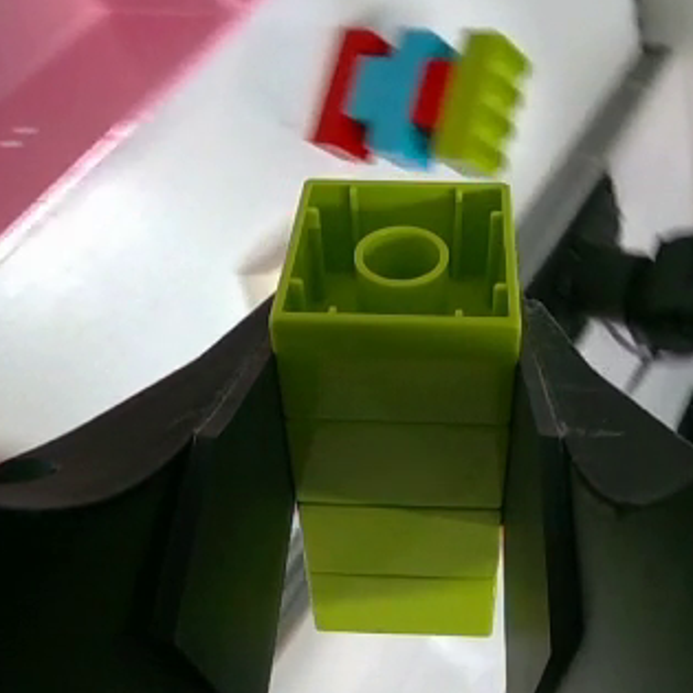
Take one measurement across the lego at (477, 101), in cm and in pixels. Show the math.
Physical size ≈ 3.3 cm
Edges: (447, 94), (513, 111)
Apparent size = √((513 − 447)² + (111 − 94)²) = 68 px
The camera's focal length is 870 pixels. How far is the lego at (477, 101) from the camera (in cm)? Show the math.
Distance = focal length × physical size / apparent size = 870 × 3.3 / 68 = 42.2 cm
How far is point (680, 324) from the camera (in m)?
0.62
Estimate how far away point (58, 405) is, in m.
0.34
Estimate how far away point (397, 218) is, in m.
0.13
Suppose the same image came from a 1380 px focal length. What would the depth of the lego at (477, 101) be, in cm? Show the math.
Distance = focal length × physical size / apparent size = 1380 × 3.3 / 68 = 67.0 cm
